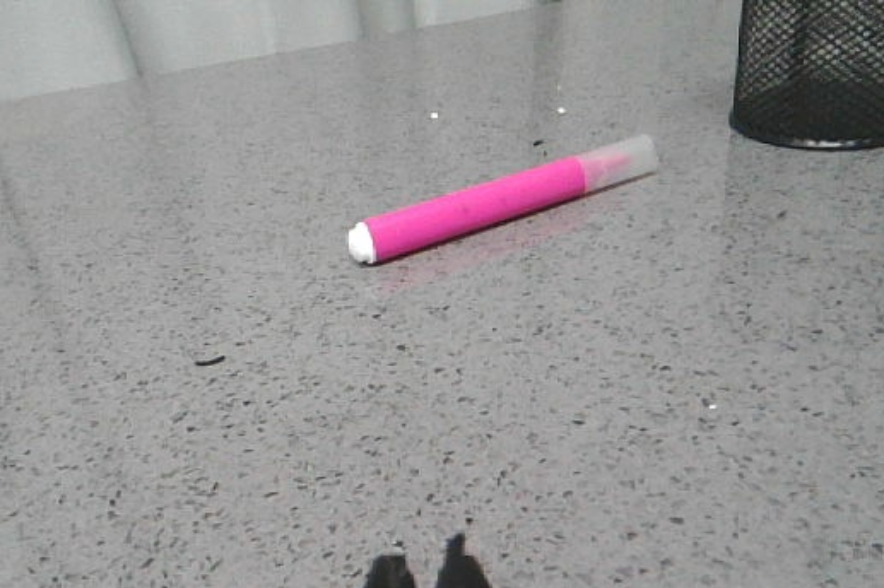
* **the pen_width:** 1.6 cm
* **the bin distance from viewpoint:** 33.2 cm
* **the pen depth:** 31.8 cm
